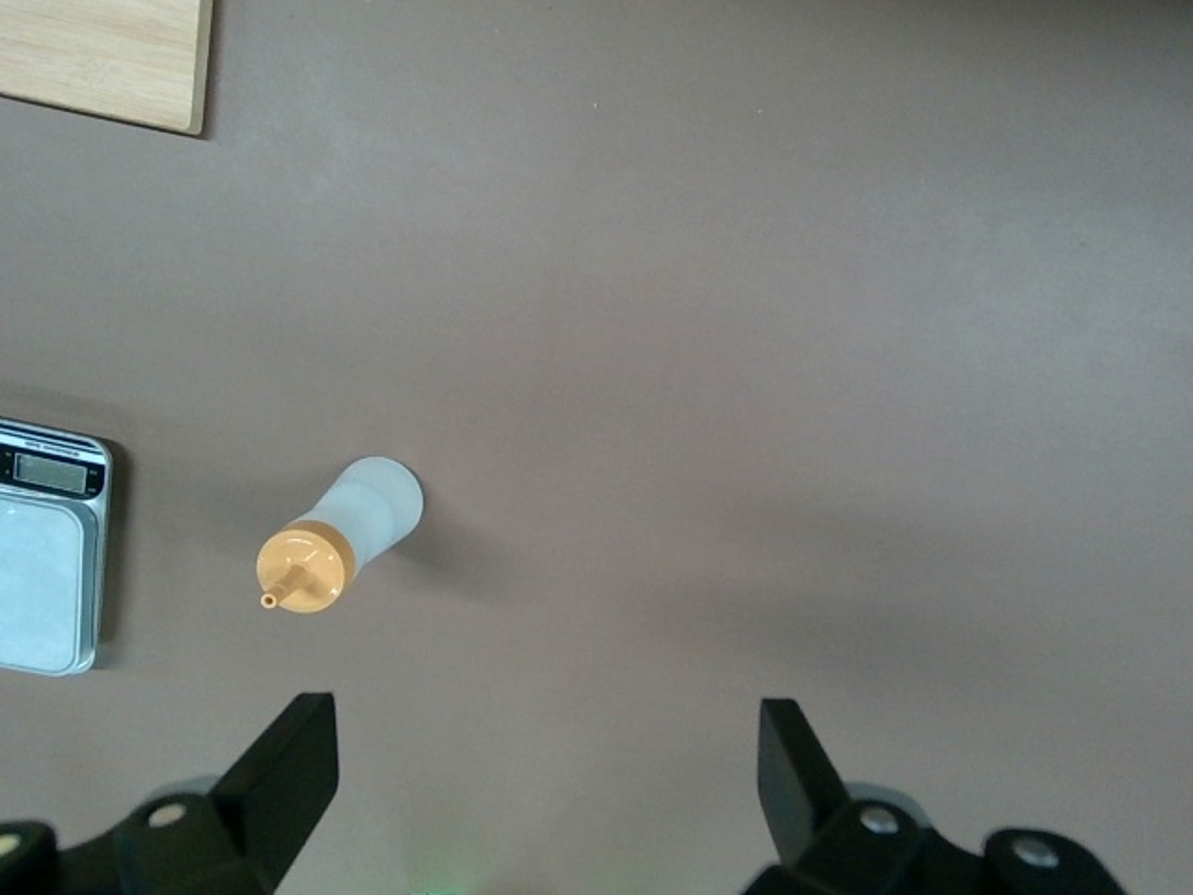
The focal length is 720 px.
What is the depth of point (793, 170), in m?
0.526
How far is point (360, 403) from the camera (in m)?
0.565
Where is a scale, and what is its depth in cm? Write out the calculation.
Location: (56, 474)
Edges: (55, 431), (55, 674)
Span in the image = 674 - 431 = 243 px
Real span ~ 19.6 cm
Depth = focal length * real span / span in the image = 720 * 19.6 / 243 = 58.1 cm
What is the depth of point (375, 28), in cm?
50.9
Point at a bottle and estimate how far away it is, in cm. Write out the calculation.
Location: (308, 564)
Edges: (311, 511), (361, 566)
Span in the image = sqrt((361 - 311)**2 + (566 - 511)**2) = 74 px
Real span ~ 4.7 cm
Depth = focal length * real span / span in the image = 720 * 4.7 / 74 = 45.7 cm
